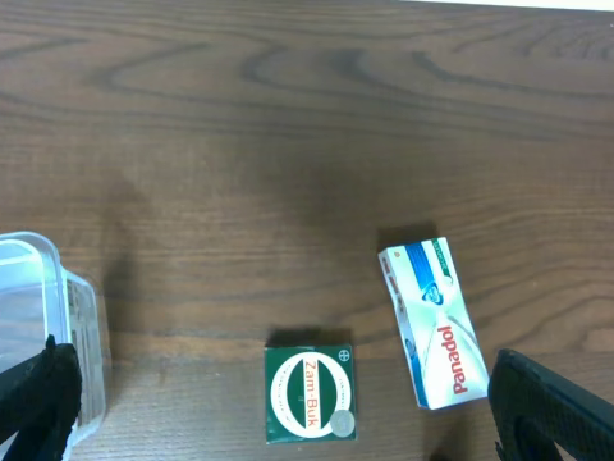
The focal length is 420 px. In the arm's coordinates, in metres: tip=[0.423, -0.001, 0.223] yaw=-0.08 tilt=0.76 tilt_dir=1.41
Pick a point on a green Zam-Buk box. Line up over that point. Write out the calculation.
Green Zam-Buk box: at (308, 372)
Going straight down, the gripper lands at: (261, 373)
Gap right in the picture ~ 0.033 m
Gap up in the picture ~ 0.002 m
Picture right, in the arm's axes = (cos(yaw), sin(yaw)) = (cos(-0.08), sin(-0.08)) = (0.997, -0.080)
Picture up, in the arm's axes = (-sin(yaw), cos(yaw)) = (0.080, 0.997)
Move = gap right * picture right + gap up * picture up = 0.033 * (0.997, -0.080) + 0.002 * (0.080, 0.997) = (0.033, -0.001) m
New position = tip + move = (0.423, -0.001) + (0.033, -0.001) = (0.456, -0.002) m
Distance to move = sqrt(0.033**2 + (-0.001)**2) = 0.033 m
Already lined up (within 0.02 m)? 0.033 >= 0.02, so no
